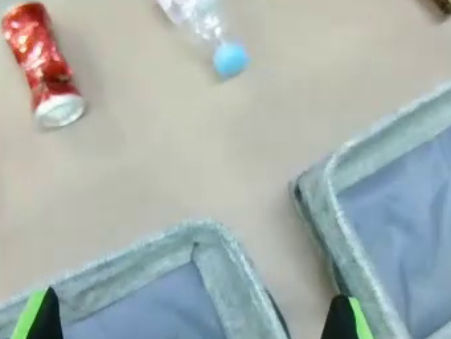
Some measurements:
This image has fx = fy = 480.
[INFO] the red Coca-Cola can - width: 4.0 centimeters.
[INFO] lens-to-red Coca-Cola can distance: 43.6 centimeters.
